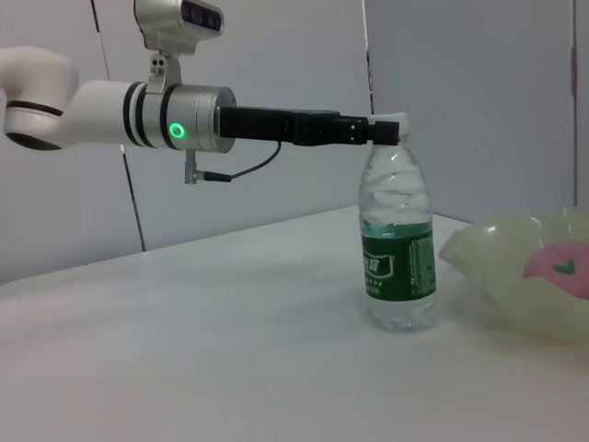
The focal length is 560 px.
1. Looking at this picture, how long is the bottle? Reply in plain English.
At full length, the bottle measures close to 17.5 centimeters.
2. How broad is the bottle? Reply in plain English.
For the bottle, the width is 5.6 centimeters.
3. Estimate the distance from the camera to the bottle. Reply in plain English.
Looking through the camera, the bottle is about 42.9 centimeters away.
